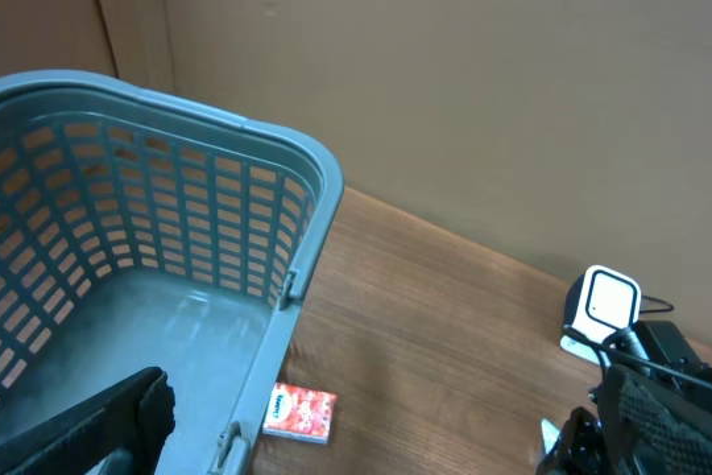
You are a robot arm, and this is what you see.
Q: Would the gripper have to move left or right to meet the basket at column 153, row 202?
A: Left
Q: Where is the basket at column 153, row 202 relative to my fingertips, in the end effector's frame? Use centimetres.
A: 24.8 cm to the left, 9.2 cm down and 35.0 cm forward
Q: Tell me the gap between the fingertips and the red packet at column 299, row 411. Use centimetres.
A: Approximately 42.2 cm
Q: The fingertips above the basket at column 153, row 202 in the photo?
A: No
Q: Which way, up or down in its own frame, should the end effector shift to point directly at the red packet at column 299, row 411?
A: Down
